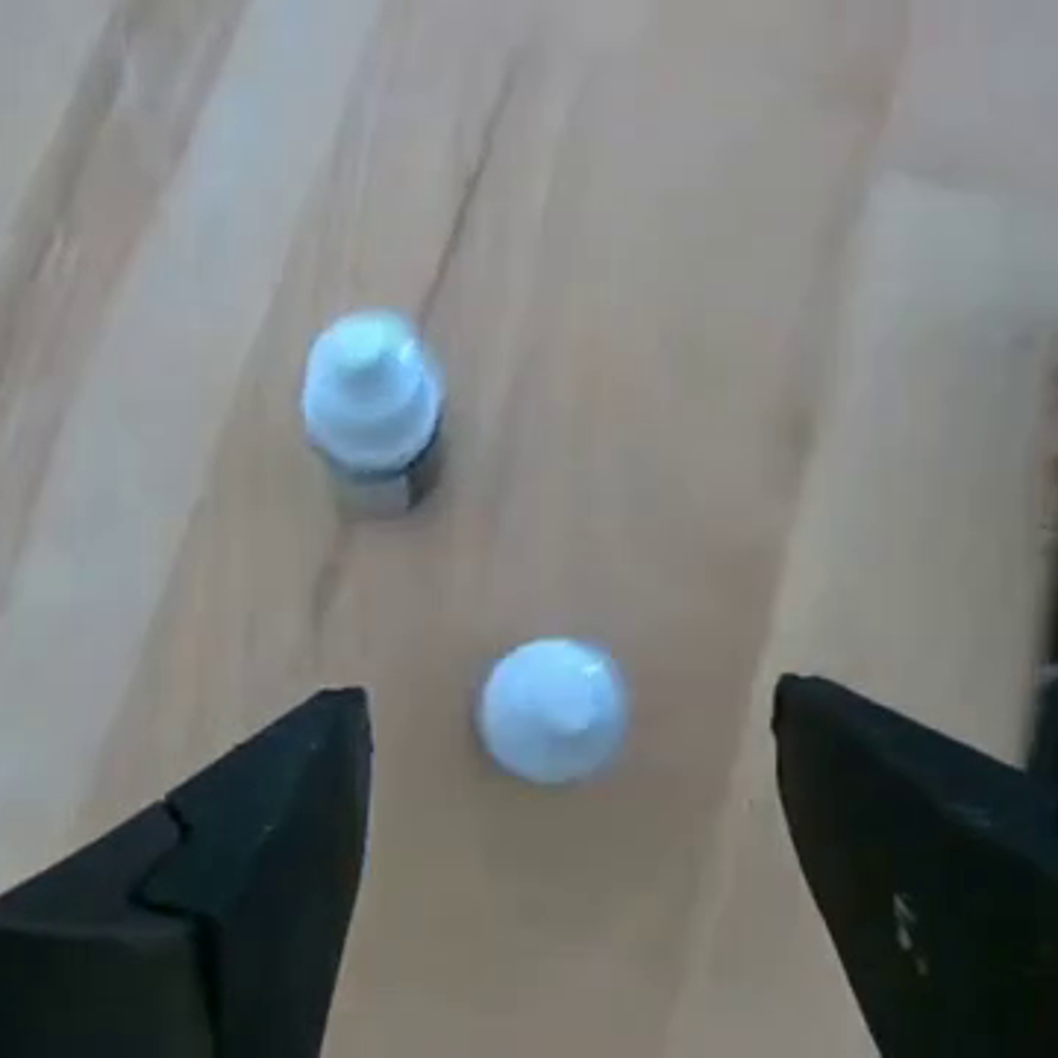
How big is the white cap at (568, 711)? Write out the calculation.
True size ≈ 1.7 cm
Edge pixels: (480, 711), (627, 711)
Size in pixels = 627 − 480 = 147 px
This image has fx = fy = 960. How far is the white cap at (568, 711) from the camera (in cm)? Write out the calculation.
Distance = focal length × true size / size in pixels = 960 × 1.7 / 147 = 11.1 cm
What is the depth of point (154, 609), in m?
0.153
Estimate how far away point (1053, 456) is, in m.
0.163
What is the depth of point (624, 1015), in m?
0.145
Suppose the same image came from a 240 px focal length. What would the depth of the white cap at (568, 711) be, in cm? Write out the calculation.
Distance = focal length × true size / size in pixels = 240 × 1.7 / 147 = 2.8 cm
